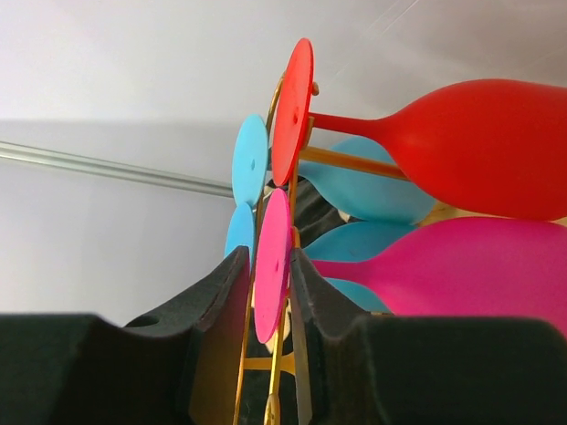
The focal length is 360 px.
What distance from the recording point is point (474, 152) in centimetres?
18.3

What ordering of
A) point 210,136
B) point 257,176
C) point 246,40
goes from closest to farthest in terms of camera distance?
point 257,176
point 246,40
point 210,136

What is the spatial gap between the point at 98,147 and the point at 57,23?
401 mm

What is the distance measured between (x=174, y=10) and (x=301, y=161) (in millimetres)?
180

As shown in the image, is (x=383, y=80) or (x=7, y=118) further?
(x=7, y=118)

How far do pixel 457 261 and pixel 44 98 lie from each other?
0.589 metres

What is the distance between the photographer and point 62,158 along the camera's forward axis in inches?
30.93

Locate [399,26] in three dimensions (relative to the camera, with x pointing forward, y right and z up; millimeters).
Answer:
(308, 102, 163)

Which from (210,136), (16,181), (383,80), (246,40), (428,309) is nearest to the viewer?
(428,309)

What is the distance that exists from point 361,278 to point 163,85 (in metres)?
0.378

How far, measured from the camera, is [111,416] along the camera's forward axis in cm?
3.9

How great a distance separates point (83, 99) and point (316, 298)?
1.796ft

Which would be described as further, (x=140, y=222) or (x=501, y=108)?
(x=140, y=222)

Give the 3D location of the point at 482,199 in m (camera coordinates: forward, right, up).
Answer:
(0.193, 0.109, 0.007)

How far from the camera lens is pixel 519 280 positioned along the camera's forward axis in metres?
0.170

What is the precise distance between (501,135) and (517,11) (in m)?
0.173

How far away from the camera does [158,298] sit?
831mm

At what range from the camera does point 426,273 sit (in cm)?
17.6

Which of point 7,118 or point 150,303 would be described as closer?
point 7,118

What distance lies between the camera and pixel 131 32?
13.80 inches

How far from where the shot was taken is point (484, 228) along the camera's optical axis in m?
0.186

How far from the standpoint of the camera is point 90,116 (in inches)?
22.14

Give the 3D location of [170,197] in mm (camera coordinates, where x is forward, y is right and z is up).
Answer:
(867, -276, 37)
